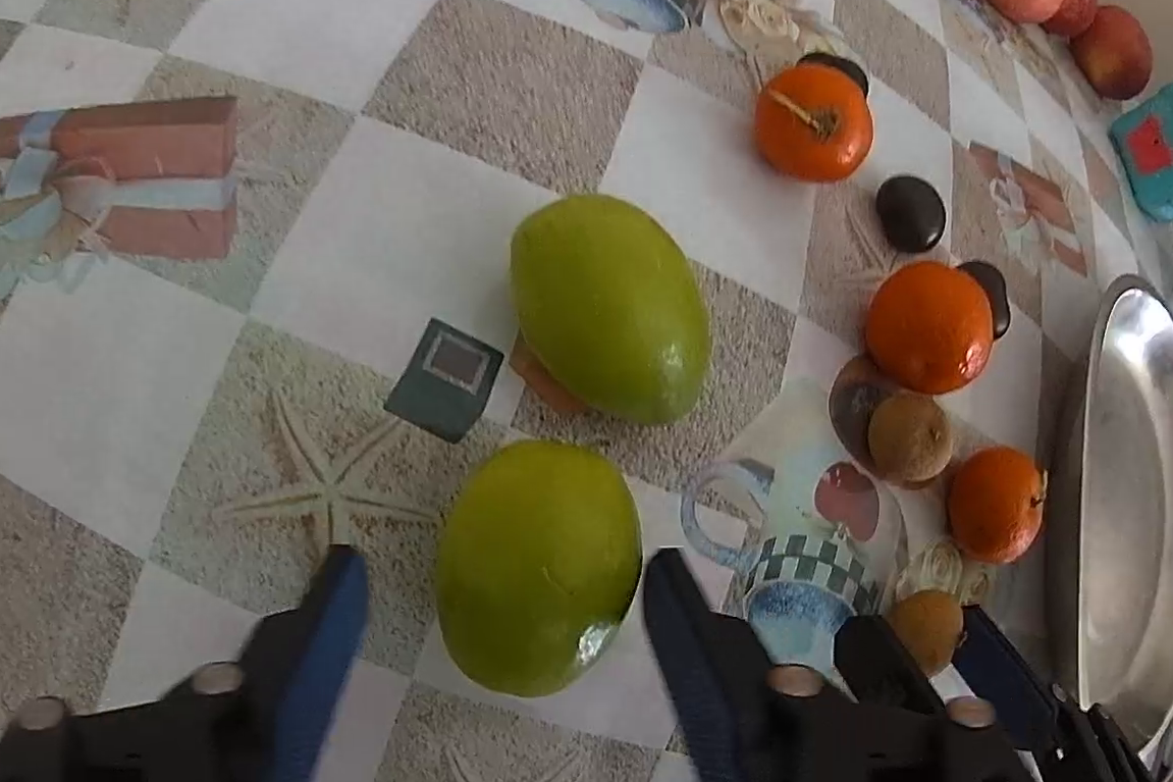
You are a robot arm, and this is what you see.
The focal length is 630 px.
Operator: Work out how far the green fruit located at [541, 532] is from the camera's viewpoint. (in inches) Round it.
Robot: 4
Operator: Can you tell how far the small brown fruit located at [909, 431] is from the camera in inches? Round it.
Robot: 6
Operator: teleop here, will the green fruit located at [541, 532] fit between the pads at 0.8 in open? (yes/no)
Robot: no
